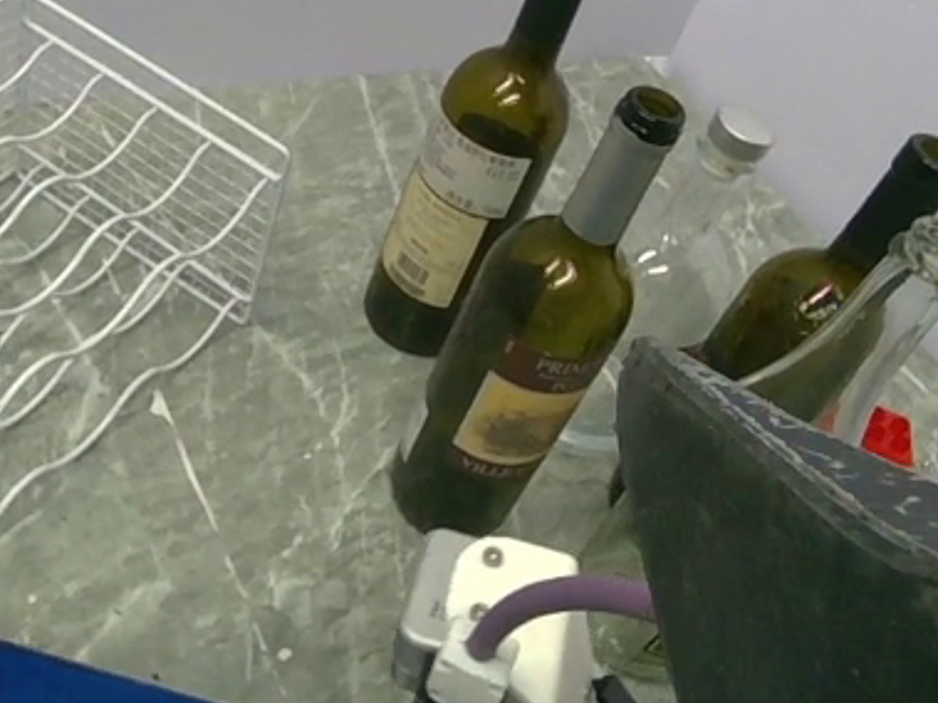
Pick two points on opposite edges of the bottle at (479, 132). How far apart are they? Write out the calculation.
Actual size ≈ 6.6 cm
Edge pixels: (439, 114), (547, 164)
Size in pixels = √((547 − 439)² + (164 − 114)²) = 119 px
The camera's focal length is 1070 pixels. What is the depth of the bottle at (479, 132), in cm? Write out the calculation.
Distance = focal length × actual size ÷ size in pixels = 1070 × 6.6 ÷ 119 = 59.3 cm
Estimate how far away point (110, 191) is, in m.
0.748
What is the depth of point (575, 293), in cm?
48.6
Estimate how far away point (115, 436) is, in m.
0.605
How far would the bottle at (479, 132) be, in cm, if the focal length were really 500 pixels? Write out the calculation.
Distance = focal length × actual size ÷ size in pixels = 500 × 6.6 ÷ 119 = 27.7 cm
